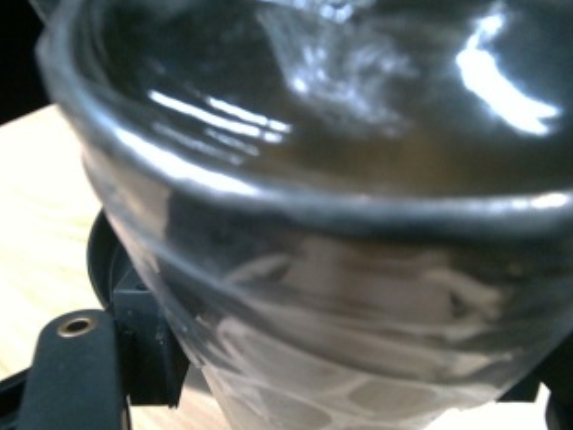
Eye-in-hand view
the spot at (x=537, y=370) or the spot at (x=77, y=187) nearer to camera
The spot at (x=537, y=370).

Can you see whether the spot at (x=39, y=130) or the spot at (x=218, y=414) is farther from the camera?
The spot at (x=39, y=130).

I want to know how far the spot at (x=504, y=418) is from the camera. Round it.
About 22 centimeters.

Guess how far the spot at (x=108, y=262) is from the lens. Round it.
About 29 centimeters.

What distance separates the spot at (x=30, y=215) from the camera? Round it.
About 37 centimeters.

Calculate the distance from the spot at (x=39, y=130) to the spot at (x=108, y=262). Round it.
About 30 centimeters.

